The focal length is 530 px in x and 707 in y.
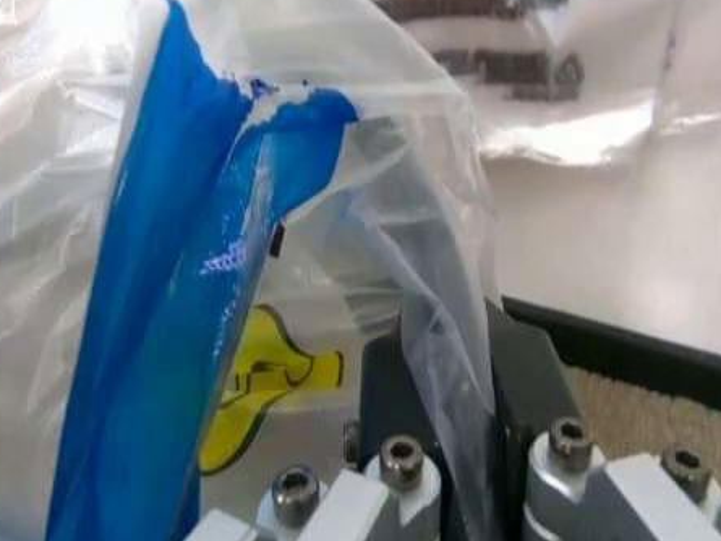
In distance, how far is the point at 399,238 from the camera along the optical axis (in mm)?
117

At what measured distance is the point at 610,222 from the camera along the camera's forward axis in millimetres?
436

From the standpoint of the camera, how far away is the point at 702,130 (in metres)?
0.366

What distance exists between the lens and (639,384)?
49.7 cm

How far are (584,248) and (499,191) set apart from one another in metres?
0.083

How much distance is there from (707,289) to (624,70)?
0.167 m

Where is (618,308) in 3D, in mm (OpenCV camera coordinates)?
(238, 26, 475)

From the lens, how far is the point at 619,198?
0.420 m

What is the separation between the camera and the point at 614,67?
36.5 cm

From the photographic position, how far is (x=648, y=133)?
0.379 metres

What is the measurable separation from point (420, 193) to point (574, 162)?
0.324 meters

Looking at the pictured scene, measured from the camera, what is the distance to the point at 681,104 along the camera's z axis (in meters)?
0.359

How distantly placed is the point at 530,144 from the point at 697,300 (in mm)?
181

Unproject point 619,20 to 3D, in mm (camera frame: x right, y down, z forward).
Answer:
(173, -125, 350)

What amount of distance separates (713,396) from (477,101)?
30.4 cm

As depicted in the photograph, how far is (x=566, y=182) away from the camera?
436 mm

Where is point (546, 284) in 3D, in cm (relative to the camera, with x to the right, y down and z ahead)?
(17.9, 1.0, 49.9)

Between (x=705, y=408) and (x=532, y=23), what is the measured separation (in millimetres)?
320
